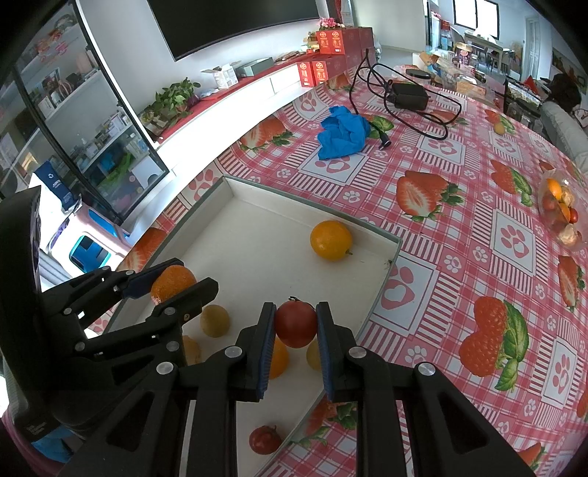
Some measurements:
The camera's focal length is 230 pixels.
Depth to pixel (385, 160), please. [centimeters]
Depth: 26.3 centimeters.

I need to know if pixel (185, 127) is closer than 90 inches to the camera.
Yes

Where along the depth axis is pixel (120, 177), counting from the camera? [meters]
Estimated at 1.055 meters.

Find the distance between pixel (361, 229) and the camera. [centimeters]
Looks like 18.6 centimeters.

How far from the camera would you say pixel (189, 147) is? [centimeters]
The camera is 131.8 centimeters from pixel (189, 147).

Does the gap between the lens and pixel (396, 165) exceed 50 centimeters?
No

